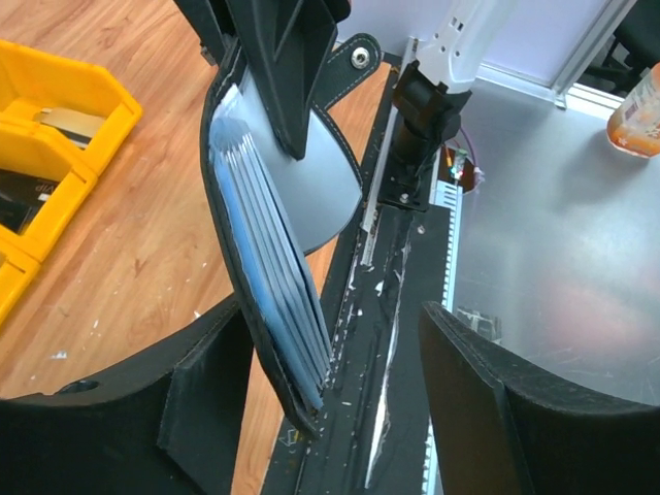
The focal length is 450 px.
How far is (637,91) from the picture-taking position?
2.340 ft

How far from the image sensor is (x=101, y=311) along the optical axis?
1.513ft

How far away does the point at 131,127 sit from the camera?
1.852ft

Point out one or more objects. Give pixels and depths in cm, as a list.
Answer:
- card (70, 123): 57.4 cm

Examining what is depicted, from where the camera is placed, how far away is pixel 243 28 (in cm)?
15.7

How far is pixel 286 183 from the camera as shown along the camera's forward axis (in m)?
0.171

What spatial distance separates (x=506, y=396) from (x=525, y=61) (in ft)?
2.918

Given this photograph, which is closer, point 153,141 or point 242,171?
point 242,171

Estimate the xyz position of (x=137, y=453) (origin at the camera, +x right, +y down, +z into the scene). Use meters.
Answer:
(-0.027, 0.029, 0.062)

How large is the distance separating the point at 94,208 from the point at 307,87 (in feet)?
1.419

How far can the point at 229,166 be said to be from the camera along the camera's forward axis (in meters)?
0.120

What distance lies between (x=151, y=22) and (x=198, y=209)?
386 mm

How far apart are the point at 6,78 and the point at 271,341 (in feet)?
2.114

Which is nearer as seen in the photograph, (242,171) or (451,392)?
(451,392)

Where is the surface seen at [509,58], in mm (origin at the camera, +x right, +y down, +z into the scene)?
(332, -349, 814)

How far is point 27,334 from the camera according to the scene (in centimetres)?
43.7

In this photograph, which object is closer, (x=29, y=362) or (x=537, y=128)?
(x=29, y=362)

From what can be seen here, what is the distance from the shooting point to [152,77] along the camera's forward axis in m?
0.657
